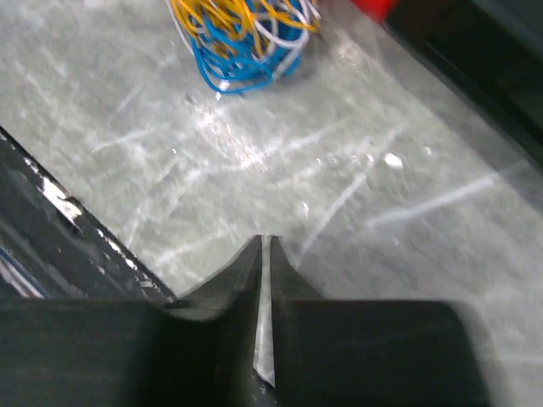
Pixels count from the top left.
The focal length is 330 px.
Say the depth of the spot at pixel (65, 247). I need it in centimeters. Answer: 20.0 centimeters
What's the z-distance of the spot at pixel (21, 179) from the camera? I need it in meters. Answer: 0.200 meters
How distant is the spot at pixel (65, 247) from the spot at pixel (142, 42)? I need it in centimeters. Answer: 12.8 centimeters
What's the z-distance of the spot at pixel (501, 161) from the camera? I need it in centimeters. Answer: 14.3 centimeters
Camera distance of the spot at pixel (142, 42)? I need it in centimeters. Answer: 17.0 centimeters
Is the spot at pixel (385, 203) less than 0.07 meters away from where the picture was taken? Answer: no
